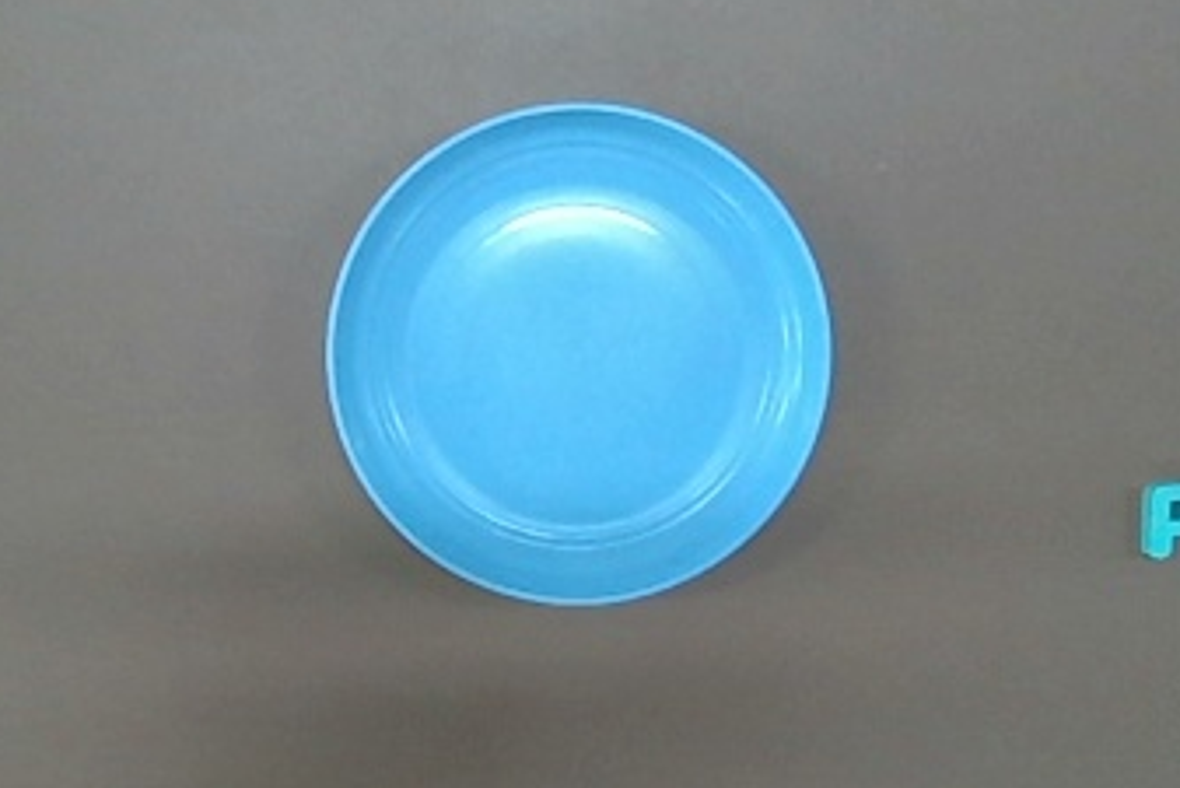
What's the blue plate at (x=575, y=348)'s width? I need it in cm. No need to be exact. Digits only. 20
